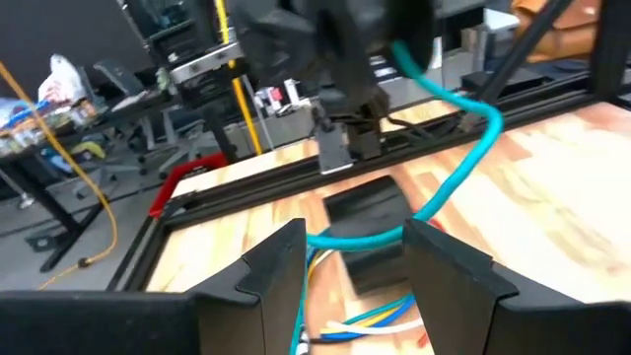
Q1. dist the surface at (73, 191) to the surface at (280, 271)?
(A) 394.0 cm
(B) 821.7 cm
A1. (A)

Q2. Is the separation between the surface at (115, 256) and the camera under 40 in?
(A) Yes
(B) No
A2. (B)

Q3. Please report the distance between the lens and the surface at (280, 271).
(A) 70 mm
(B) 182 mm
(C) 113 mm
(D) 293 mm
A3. (A)

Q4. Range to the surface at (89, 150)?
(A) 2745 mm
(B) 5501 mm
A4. (A)

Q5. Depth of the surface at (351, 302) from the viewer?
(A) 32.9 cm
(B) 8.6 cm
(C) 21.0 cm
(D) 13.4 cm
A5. (A)

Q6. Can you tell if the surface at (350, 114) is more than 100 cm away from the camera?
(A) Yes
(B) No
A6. (B)

